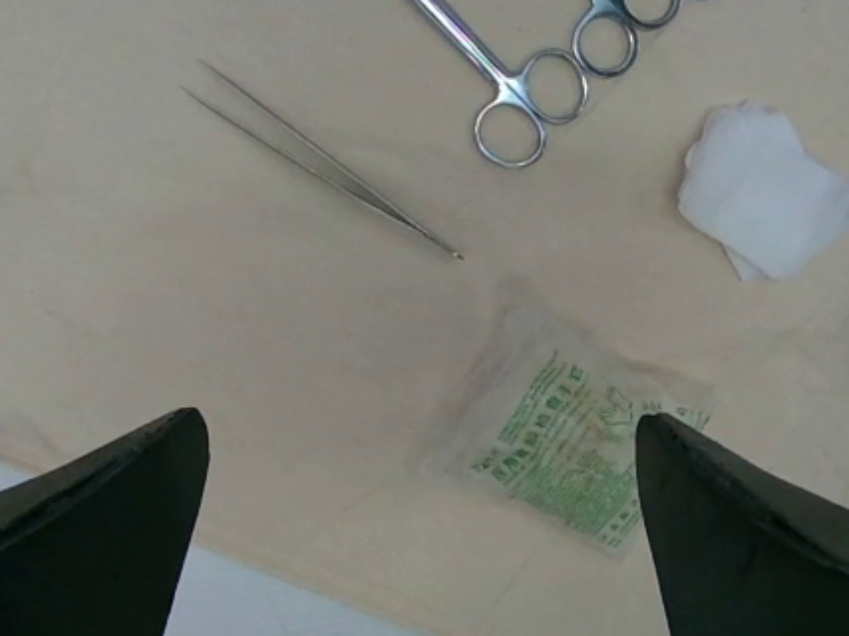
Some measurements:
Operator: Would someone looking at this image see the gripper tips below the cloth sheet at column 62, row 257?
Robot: Yes.
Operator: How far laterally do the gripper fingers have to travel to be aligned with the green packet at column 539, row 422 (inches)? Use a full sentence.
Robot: Measured left/right from the fingertips, the green packet at column 539, row 422 sits 1.6 in right.
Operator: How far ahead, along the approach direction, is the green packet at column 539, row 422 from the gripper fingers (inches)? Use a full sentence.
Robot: Measured along the approach axis, the fingertips are short of the green packet at column 539, row 422 by 4.0 in.
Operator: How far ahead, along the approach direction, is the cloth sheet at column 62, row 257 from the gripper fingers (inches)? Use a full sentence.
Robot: Measured along the approach axis, the fingertips are short of the cloth sheet at column 62, row 257 by 5.6 in.
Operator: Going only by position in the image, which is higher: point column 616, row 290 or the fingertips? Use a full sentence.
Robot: In the image, point column 616, row 290 appears higher than the fingertips.
